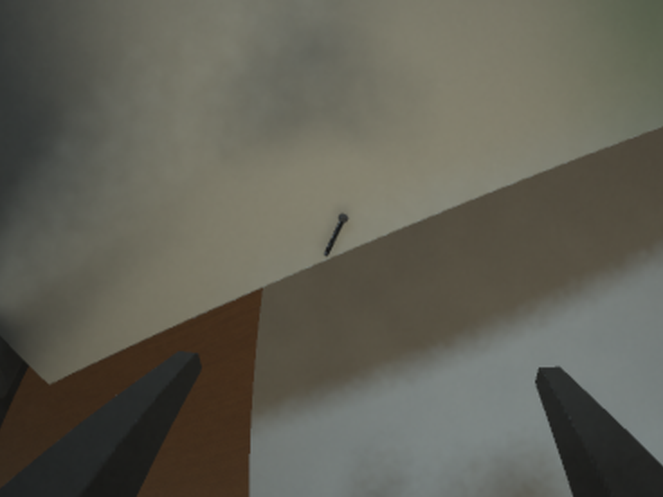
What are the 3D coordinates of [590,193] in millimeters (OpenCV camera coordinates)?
(450, -101, 617)

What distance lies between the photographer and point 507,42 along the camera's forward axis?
0.164 m

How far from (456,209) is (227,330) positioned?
79.3 cm

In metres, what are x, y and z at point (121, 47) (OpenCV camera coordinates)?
(-0.101, -0.090, 0.160)

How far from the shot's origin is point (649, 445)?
283 mm

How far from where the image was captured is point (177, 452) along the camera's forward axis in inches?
62.53

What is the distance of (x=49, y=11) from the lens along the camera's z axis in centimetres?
14.5

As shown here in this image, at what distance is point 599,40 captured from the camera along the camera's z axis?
160 mm

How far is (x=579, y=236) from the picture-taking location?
0.553 meters

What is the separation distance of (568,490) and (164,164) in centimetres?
42.2

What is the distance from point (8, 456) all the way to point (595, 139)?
111.65 inches

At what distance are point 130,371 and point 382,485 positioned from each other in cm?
119.9

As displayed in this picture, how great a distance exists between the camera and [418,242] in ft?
2.394

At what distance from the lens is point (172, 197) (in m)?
0.200
